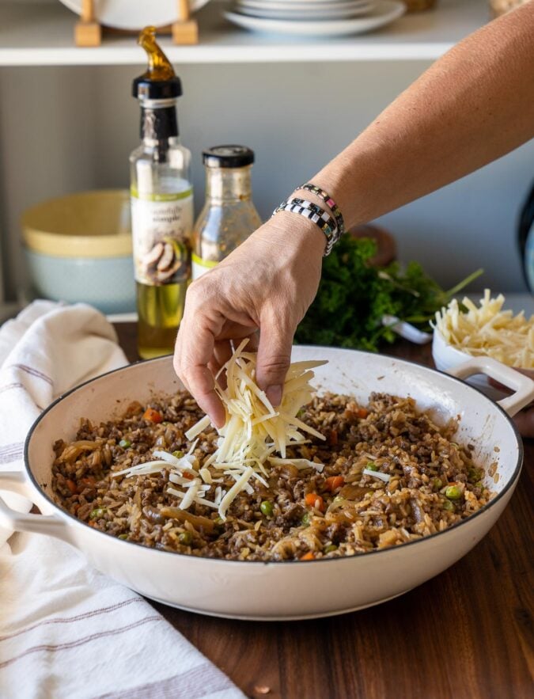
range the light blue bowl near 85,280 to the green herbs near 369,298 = 26 centimeters
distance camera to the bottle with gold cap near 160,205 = 107 centimeters
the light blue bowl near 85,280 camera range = 123 centimeters
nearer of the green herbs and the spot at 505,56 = the spot at 505,56
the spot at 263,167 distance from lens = 138 centimeters
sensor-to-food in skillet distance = 91 centimeters
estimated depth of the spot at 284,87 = 135 centimeters
